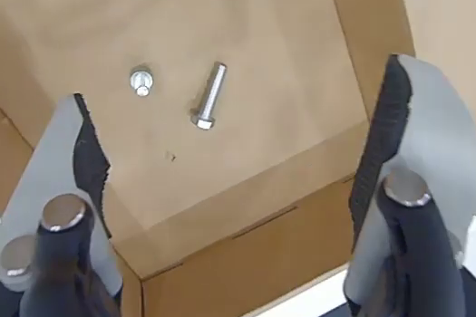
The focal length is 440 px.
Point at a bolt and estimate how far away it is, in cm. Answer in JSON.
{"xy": [204, 118], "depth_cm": 26.7}
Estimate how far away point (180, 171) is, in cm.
28.9
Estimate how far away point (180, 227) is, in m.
0.31
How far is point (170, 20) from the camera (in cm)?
24.5
